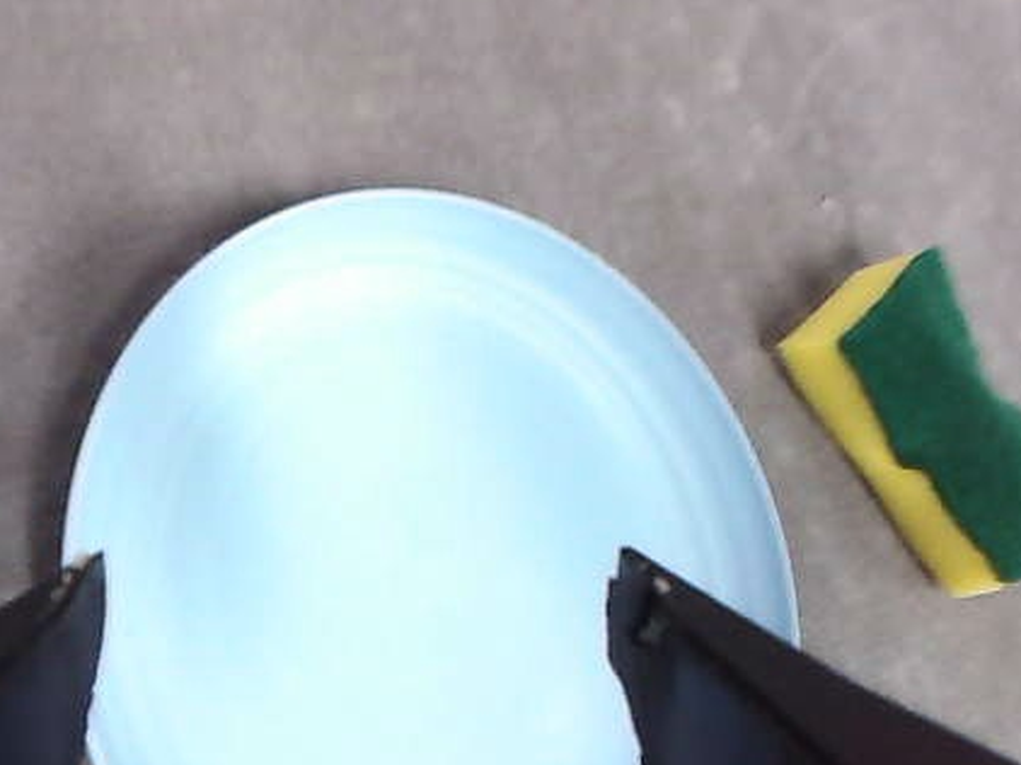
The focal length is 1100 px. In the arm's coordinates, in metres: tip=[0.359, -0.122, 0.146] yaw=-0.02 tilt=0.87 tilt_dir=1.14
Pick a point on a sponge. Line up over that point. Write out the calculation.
Sponge: pixel (978, 485)
Where the gripper would land: (109, 713)
Gap right in the picture: about 0.267 m
Gap up in the picture: about 0.079 m
Picture right, in the arm's axes = (cos(yaw), sin(yaw)) = (cos(-0.02), sin(-0.02)) = (1.000, -0.020)
Picture up, in the arm's axes = (-sin(yaw), cos(yaw)) = (0.020, 1.000)
Move = gap right * picture right + gap up * picture up = 0.267 * (1.000, -0.020) + 0.079 * (0.020, 1.000) = (0.269, 0.074) m
Goal = tip + move = (0.359, -0.122) + (0.269, 0.074) = (0.628, -0.048) m
Length of the move = sqrt(0.269^2 + 0.074^2) = 0.279 m
Lined up already (within 0.02 m)? 0.279 >= 0.02, so no
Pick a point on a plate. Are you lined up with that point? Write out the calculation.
Plate: pixel (381, 439)
Where the gripper would land: (109, 713)
Gap right in the picture: about 0.065 m
Gap up in the picture: about 0.071 m
Picture right, in the arm's axes = (cos(yaw), sin(yaw)) = (cos(-0.02), sin(-0.02)) = (1.000, -0.020)
Picture up, in the arm's axes = (-sin(yaw), cos(yaw)) = (0.020, 1.000)
Move = gap right * picture right + gap up * picture up = 0.065 * (1.000, -0.020) + 0.071 * (0.020, 1.000) = (0.066, 0.070) m
Goal = tip + move = (0.359, -0.122) + (0.066, 0.070) = (0.425, -0.052) m
Length of the move = sqrt(0.066^2 + 0.070^2) = 0.096 m
Lined up (within 0.02 m)? 0.096 >= 0.02, so no
